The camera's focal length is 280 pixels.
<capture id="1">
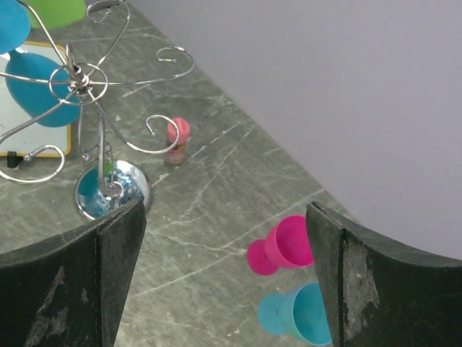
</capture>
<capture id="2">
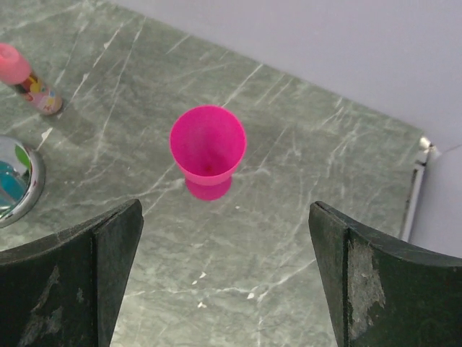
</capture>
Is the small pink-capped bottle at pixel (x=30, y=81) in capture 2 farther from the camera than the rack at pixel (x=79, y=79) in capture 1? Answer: yes
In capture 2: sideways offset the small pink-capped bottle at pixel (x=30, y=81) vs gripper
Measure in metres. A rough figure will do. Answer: 0.29 left
